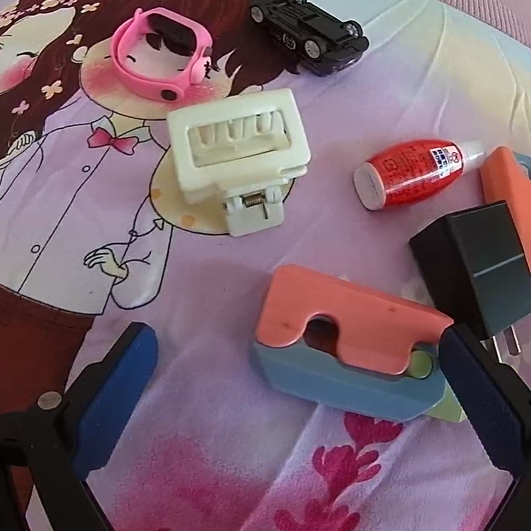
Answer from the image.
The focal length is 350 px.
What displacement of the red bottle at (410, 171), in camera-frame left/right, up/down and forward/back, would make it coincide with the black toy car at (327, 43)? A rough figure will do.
Left: 32 millimeters, up: 68 millimeters and forward: 19 millimeters.

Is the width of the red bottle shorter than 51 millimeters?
Yes.

